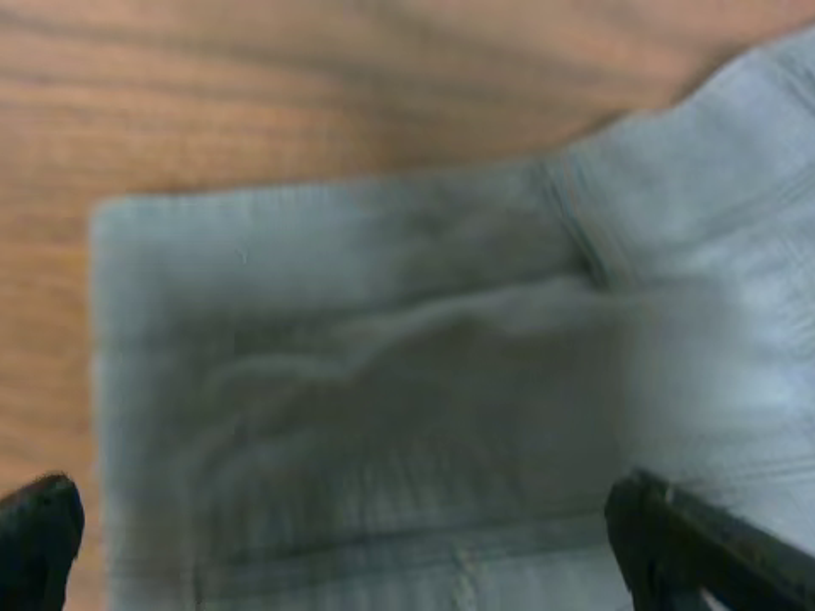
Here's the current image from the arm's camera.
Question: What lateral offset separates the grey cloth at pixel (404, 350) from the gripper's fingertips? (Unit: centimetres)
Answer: right by 1.7 cm

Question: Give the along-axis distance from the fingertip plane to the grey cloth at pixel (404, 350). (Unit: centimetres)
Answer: 6.1 cm

